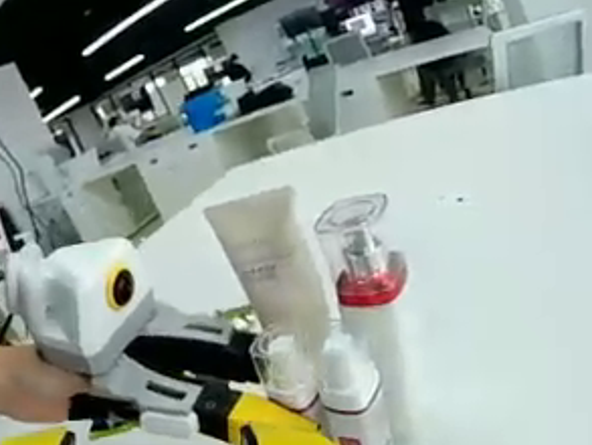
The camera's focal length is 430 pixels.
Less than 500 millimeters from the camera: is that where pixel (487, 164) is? no
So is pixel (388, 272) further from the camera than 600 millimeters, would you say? no
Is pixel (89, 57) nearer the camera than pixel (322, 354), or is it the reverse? pixel (322, 354)
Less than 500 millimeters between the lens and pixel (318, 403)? yes
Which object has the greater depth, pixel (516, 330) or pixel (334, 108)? pixel (334, 108)
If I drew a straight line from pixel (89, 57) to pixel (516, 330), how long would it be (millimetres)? 5669
